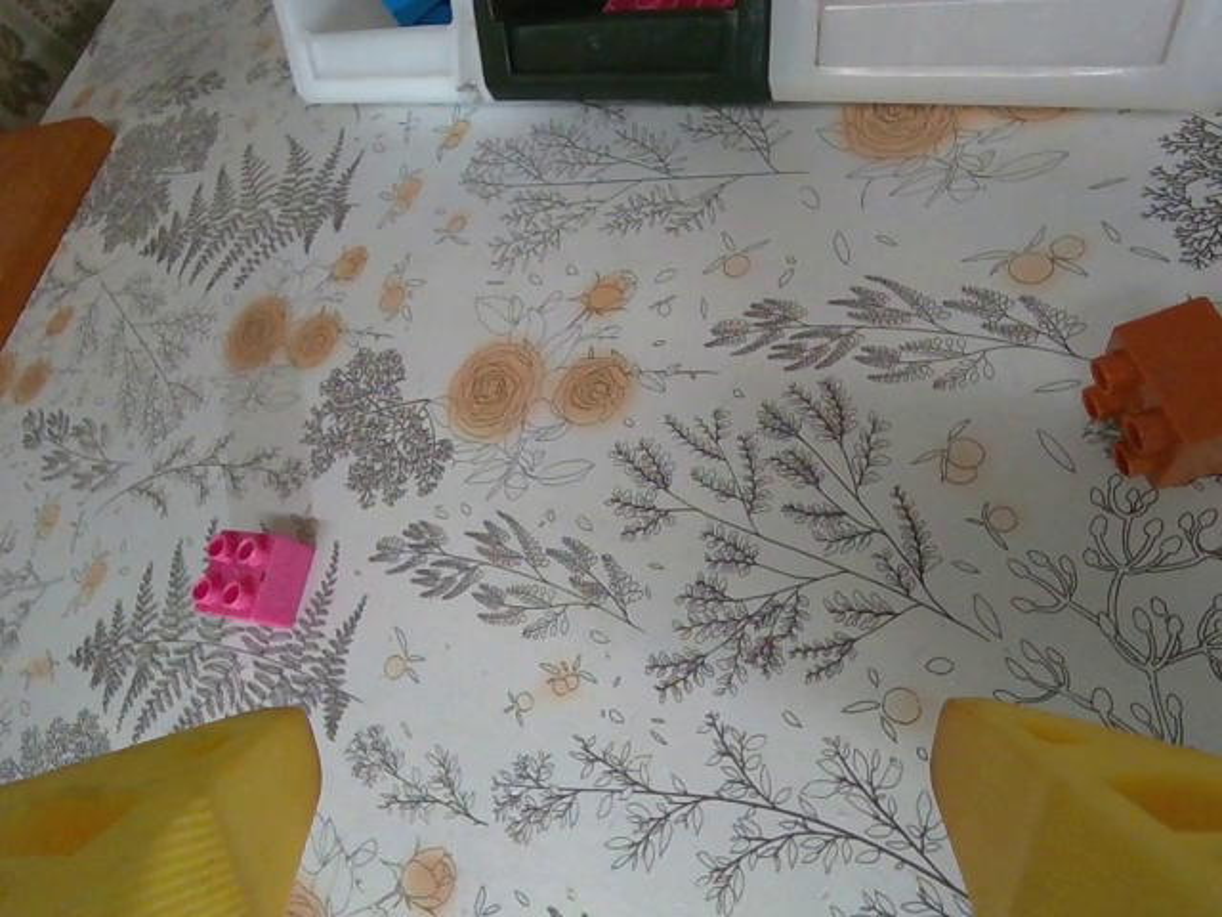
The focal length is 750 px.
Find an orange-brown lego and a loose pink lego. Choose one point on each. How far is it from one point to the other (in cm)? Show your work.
Orange-brown lego: at (1165, 394), depth ≈ 16.0 cm
Loose pink lego: at (252, 574), depth ≈ 26.6 cm
Gap across the image ≈ 25.6 cm
Depth gap = 26.6 - 16.0 = 10.6 cm
Total distance = sqrt(gap across the image^2 + depth gap^2) = sqrt(25.6^2 + 10.6^2) = 27.7 cm
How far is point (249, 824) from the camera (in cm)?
7.9
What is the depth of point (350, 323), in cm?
32.5
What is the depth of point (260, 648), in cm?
27.7
